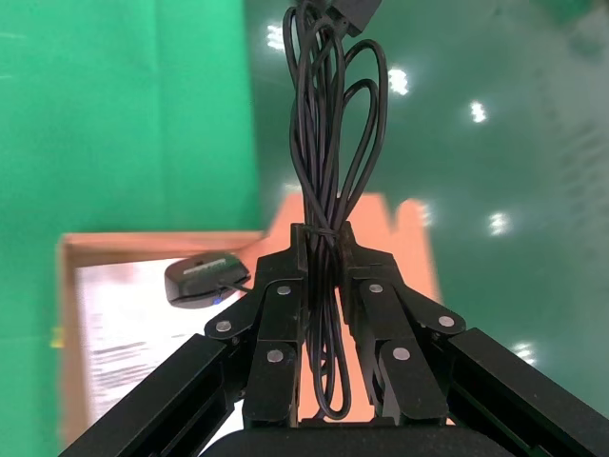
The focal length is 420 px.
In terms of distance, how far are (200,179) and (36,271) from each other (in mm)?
185

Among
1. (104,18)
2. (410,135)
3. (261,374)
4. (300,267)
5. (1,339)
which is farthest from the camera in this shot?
(410,135)

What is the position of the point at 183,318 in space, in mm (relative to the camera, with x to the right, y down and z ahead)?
(-117, 87, 398)

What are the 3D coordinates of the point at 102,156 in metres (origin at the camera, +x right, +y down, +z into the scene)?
(-0.198, -0.070, 0.401)

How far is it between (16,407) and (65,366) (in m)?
0.042

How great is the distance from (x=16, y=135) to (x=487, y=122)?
74.7 cm

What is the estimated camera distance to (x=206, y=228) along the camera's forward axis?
0.446 metres

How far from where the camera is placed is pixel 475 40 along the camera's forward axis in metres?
0.835

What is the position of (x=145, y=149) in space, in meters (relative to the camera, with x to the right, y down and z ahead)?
(-0.166, -0.083, 0.429)

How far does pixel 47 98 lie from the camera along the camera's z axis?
1.256 feet

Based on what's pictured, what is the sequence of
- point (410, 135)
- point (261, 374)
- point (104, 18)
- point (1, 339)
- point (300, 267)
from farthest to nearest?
point (410, 135)
point (104, 18)
point (1, 339)
point (300, 267)
point (261, 374)

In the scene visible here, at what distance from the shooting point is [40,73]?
38.5 centimetres

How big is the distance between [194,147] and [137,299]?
18.2cm

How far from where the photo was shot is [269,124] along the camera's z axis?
0.545 m

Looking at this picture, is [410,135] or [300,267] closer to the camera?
[300,267]

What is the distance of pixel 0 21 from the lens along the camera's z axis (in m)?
0.375

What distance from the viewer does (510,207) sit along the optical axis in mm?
763

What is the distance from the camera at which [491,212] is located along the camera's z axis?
73.0cm

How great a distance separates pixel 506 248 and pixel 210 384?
0.739 meters

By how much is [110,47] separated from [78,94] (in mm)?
71

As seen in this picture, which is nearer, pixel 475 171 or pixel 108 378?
pixel 108 378

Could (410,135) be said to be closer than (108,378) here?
No

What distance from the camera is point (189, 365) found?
88 mm
